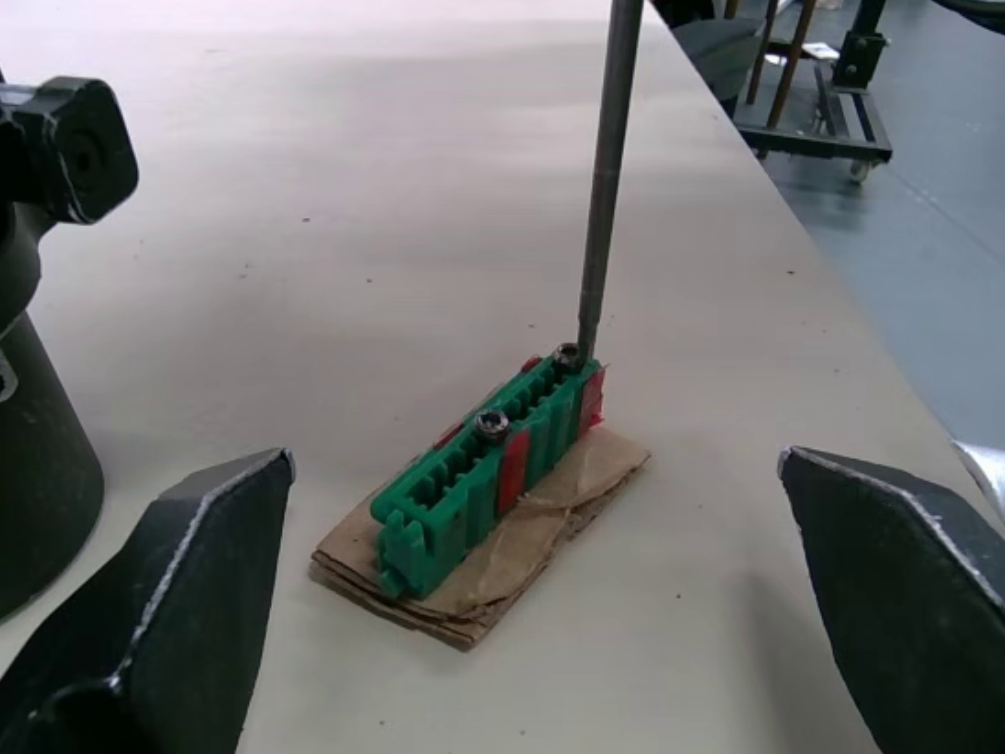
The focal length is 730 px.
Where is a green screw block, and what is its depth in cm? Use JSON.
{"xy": [439, 510], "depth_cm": 9.9}
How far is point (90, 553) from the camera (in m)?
0.109
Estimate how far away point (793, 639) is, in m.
0.101
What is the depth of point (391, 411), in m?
0.133
